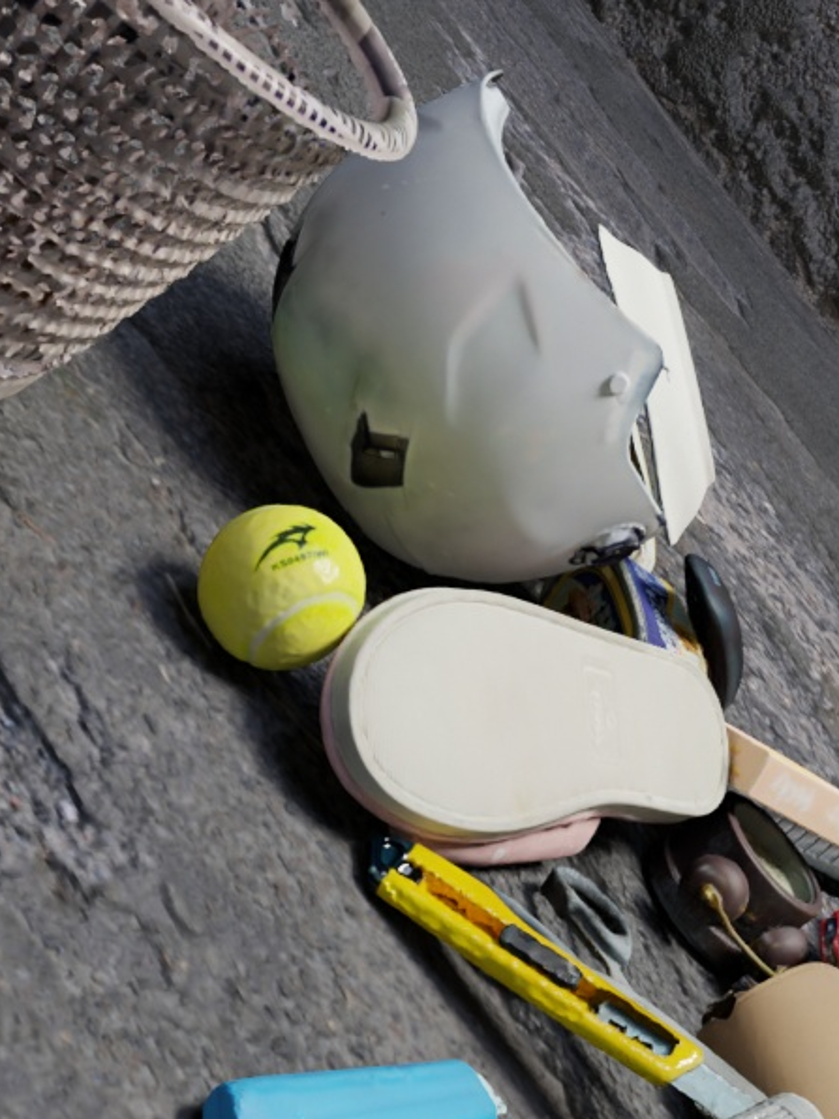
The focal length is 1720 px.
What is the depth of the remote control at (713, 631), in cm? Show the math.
Opposite edges: (686, 554), (736, 697)
Physical size across the view ≈ 8.3 cm
Apparent size = √((736 - 686)² + (697 - 554)²) = 151 px
Distance = focal length × physical size / apparent size = 1720 × 8.3 / 151 = 94.5 cm
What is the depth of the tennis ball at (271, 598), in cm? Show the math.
Opposite edges: (196, 587), (366, 587)
Physical size across the view ≈ 6.7 cm
Apparent size = 366 - 196 = 170 px
Distance = focal length × physical size / apparent size = 1720 × 6.7 / 170 = 67.8 cm
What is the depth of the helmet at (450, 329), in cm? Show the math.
Opposite edges: (340, 165), (585, 565)
Physical size across the view ≈ 22.7 cm
Apparent size = √((585 - 340)² + (565 - 165)²) = 469 px
Distance = focal length × physical size / apparent size = 1720 × 22.7 / 469 = 83.2 cm
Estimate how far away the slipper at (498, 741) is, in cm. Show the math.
Opposite edges: (321, 729), (727, 729)
Physical size across the view ≈ 17.9 cm
Apparent size = 727 - 321 = 406 px
Distance = focal length × physical size / apparent size = 1720 × 17.9 / 406 = 75.8 cm
